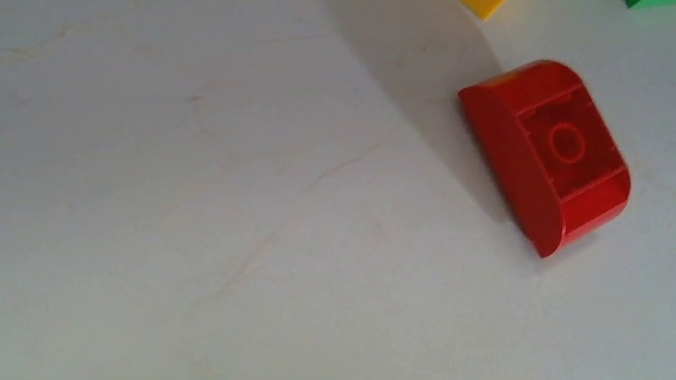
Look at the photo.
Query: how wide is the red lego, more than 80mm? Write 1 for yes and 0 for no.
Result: 0
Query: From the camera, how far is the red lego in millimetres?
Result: 147mm
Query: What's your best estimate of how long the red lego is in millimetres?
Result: 58mm
